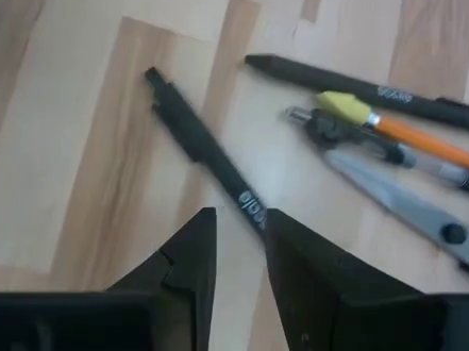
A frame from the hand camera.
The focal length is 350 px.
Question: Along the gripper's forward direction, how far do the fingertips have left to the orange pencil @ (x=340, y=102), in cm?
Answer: 6.3 centimeters

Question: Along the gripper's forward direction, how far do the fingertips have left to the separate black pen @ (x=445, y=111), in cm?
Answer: 7.3 centimeters

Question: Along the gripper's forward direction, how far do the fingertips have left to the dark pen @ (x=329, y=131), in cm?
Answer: 5.5 centimeters

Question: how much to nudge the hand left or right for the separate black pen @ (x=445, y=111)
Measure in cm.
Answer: right 10.6 centimeters

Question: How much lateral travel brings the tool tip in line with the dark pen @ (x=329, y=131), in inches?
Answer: right 1.7 inches

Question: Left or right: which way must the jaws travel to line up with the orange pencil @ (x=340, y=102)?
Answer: right

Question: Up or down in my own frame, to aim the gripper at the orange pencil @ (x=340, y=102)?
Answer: up

